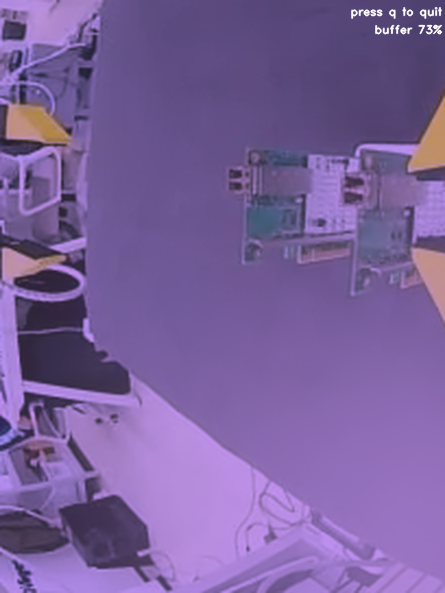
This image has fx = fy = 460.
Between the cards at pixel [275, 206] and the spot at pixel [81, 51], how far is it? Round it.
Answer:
2.6m
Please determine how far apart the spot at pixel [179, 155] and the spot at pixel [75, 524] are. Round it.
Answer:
3.3m
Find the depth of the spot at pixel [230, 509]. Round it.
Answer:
2.1m
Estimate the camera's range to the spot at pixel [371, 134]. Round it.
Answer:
0.3m
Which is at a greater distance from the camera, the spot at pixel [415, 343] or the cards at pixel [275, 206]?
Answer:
the spot at pixel [415, 343]
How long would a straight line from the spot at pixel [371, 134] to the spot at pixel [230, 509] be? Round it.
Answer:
2.1m
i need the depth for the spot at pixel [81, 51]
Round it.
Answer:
2.3m
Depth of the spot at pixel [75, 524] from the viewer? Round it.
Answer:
3.0m
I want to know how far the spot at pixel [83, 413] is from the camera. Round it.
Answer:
3.3m
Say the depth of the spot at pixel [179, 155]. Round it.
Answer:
0.6m
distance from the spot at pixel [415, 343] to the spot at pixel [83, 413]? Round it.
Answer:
3.3m
